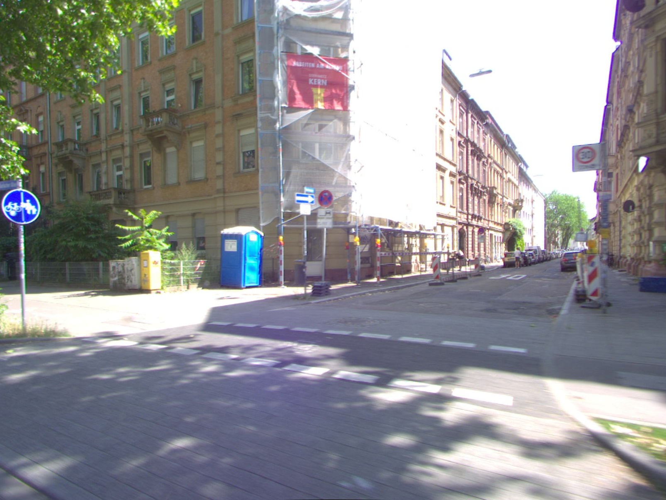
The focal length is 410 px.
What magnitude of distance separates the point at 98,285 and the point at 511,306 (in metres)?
14.7

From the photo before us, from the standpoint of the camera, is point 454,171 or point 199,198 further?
point 454,171

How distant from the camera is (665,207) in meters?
13.1

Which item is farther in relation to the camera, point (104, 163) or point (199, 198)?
point (104, 163)

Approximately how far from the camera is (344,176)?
1673 centimetres

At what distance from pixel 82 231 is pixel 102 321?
991cm

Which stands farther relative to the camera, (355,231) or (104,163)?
(104,163)

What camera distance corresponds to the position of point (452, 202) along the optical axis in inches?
1401

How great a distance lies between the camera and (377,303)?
12488mm

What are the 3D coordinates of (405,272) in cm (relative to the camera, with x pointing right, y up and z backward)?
(455, -134, -2561)

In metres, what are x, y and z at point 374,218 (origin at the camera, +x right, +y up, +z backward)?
(2.17, 1.58, -21.74)

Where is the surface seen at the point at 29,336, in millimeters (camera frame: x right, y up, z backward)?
(-5219, -1431, -6992)

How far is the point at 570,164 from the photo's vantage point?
9.49m

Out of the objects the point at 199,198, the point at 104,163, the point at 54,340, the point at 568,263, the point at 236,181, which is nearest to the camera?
the point at 54,340

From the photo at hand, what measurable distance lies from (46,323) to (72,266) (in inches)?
380

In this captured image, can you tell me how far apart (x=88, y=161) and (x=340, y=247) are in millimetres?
19371

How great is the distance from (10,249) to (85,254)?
10065 millimetres

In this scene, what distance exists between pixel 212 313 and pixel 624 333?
8.50m

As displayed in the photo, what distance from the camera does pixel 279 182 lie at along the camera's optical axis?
61.3 feet

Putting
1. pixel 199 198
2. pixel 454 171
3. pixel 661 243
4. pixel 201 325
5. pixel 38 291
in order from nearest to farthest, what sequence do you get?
pixel 201 325
pixel 661 243
pixel 38 291
pixel 199 198
pixel 454 171

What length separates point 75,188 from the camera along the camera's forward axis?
28366 millimetres

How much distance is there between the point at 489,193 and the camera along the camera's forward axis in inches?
1887

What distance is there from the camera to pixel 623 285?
52.4ft
